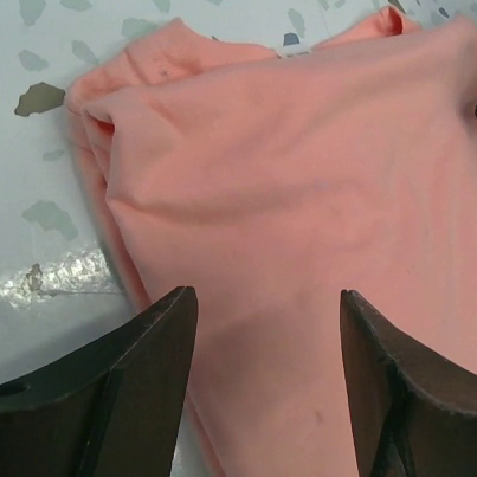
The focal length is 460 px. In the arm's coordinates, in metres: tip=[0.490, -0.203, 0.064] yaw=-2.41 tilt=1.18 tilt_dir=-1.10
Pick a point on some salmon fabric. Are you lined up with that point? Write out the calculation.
Salmon fabric: pixel (268, 182)
Where the gripper would land if it went straight down: (224, 305)
Gap right in the image ≈ 0.014 m
Gap up in the image ≈ 0.050 m
Image right, in the arm's axes = (cos(yaw), sin(yaw)) = (cos(-2.41), sin(-2.41)) = (-0.744, -0.668)
Image up, in the arm's axes = (-sin(yaw), cos(yaw)) = (0.668, -0.744)
Move = gap right × image right + gap up × image up = 0.014 × (-0.744, -0.668) + 0.050 × (0.668, -0.744) = (0.023, -0.047) m
New position = tip + move = (0.490, -0.203) + (0.023, -0.047) = (0.513, -0.250) m
Length of the move = √(0.023² + (-0.047)²) = 0.052 m
Lined up (within 0.02 m)? 0.052 ≥ 0.02, so no
